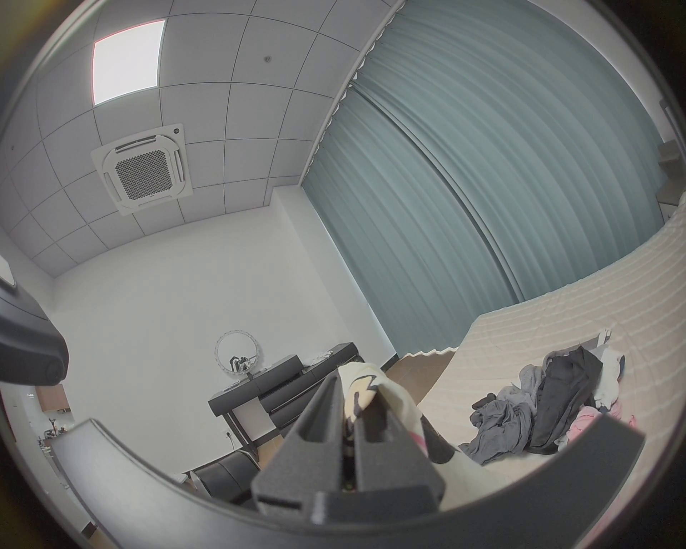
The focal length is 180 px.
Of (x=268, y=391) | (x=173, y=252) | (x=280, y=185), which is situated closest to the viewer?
(x=268, y=391)

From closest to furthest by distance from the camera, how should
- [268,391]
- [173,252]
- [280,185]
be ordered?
[268,391], [173,252], [280,185]

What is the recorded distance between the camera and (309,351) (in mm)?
2186

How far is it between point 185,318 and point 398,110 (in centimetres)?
299.6

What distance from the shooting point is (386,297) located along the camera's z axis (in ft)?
6.993

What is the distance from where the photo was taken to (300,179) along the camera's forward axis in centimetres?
263.4

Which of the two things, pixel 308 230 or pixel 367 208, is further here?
pixel 308 230

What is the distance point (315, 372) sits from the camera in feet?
5.907

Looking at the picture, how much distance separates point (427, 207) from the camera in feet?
4.609

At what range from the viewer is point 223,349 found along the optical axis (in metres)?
1.736

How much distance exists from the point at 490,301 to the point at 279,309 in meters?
2.228

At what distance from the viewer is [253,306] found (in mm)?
2104

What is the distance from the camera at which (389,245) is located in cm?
185.3

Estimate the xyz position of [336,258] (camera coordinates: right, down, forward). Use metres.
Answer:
(-0.088, -0.221, 2.468)

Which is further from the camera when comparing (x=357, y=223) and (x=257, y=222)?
(x=257, y=222)

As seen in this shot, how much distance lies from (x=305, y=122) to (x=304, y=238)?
144.2 centimetres

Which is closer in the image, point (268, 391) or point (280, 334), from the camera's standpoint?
point (268, 391)

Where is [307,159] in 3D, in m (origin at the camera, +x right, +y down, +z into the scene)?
(-0.497, -1.629, 2.329)

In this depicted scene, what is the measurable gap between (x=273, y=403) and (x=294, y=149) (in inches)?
114.28

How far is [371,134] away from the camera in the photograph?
4.994 ft

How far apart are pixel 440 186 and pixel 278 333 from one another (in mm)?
2247

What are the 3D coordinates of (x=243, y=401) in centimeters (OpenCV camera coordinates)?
(-91.4, 116.3, 137.2)

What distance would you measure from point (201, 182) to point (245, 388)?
2.297m
